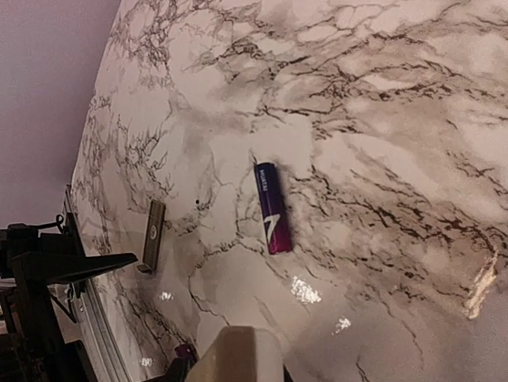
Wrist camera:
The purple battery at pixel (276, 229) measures 1.1 cm across.
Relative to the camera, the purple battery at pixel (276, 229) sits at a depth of 13.7 cm.
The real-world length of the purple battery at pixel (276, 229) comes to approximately 4.2 cm.
